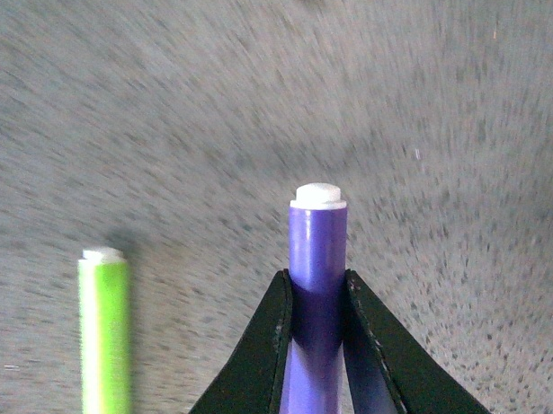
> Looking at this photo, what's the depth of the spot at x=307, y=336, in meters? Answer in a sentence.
In camera coordinates, the spot at x=307, y=336 has a depth of 0.087 m.
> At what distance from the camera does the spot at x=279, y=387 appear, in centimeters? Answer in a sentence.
The spot at x=279, y=387 sits 6.0 cm from the camera.
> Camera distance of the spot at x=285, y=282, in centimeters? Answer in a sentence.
The depth of the spot at x=285, y=282 is 9.2 cm.
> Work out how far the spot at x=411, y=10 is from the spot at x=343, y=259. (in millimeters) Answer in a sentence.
In the real scene, the spot at x=411, y=10 and the spot at x=343, y=259 are separated by 130 mm, point to point.
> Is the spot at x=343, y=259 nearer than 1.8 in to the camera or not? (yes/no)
No.
